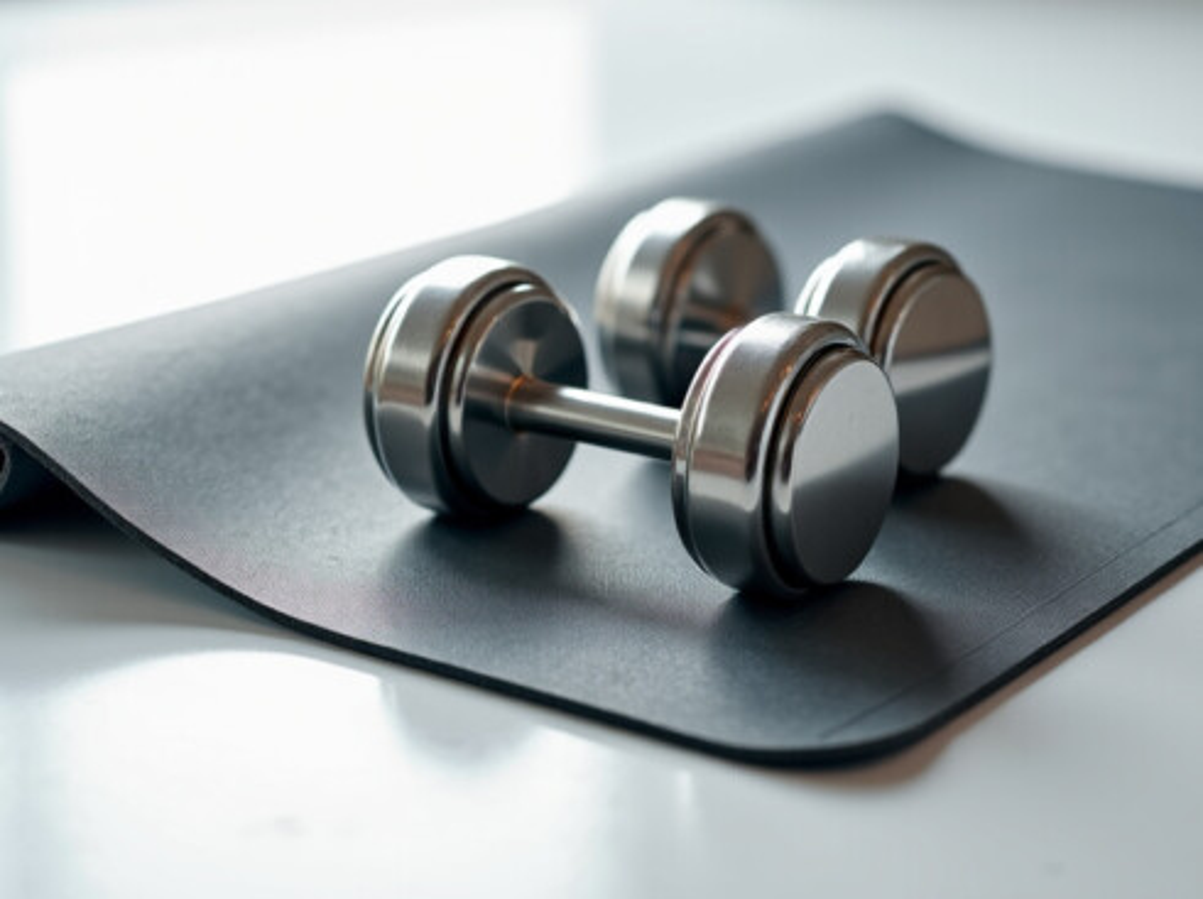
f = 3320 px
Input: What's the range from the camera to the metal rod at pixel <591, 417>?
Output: approximately 109.1 centimetres
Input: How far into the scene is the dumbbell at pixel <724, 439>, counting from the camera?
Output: approximately 101.5 centimetres
